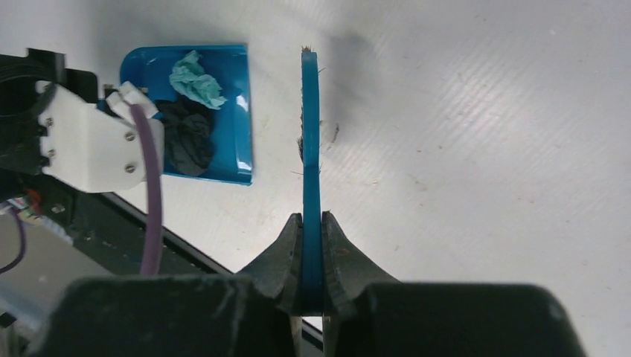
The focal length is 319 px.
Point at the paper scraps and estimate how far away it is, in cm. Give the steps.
Pixel: (195, 81)
Opposite edges: (181, 95), (211, 75)
Size in the image = √((211 − 181)² + (95 − 75)²) = 36 px
Physical size ≈ 3.3 cm
Distance from the camera = focal length × physical size ÷ size in the image = 319 × 3.3 ÷ 36 = 29.2 cm
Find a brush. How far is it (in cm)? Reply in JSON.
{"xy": [310, 134], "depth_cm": 12.3}
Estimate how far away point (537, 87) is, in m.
0.215
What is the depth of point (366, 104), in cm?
25.6
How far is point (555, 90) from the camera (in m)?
0.212
